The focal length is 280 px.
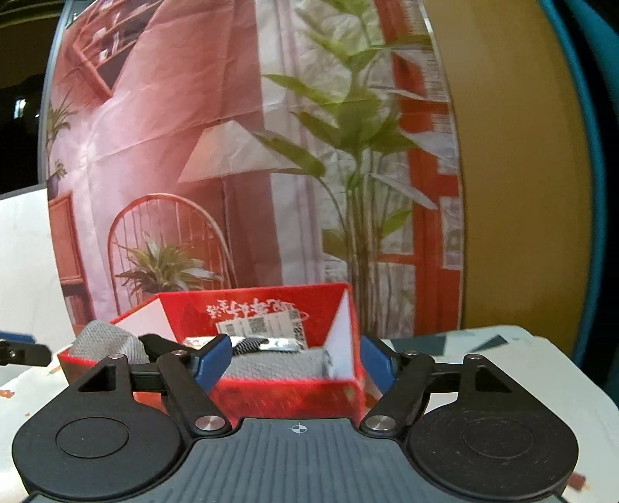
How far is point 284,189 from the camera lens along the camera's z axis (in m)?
0.584

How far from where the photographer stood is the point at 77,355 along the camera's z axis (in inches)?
8.89

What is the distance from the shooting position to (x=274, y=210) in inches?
23.59

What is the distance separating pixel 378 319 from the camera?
599 millimetres

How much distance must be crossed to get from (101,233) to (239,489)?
0.892 metres

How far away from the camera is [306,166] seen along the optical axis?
0.563 m

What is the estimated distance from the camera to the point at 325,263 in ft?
1.986

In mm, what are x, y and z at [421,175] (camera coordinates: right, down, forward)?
(248, -184, 516)

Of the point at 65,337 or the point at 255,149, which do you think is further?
the point at 65,337

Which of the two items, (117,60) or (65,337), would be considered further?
(65,337)

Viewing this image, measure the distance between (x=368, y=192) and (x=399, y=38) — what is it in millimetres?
371

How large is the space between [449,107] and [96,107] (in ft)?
3.130

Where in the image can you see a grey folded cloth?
(274, 366)

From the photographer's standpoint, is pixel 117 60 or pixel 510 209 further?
pixel 117 60

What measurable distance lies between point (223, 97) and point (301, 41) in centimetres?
21.9

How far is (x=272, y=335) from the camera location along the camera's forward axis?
1.368 ft

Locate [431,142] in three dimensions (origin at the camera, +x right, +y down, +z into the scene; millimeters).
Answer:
(271, -252, 493)

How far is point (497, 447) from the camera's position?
0.039m
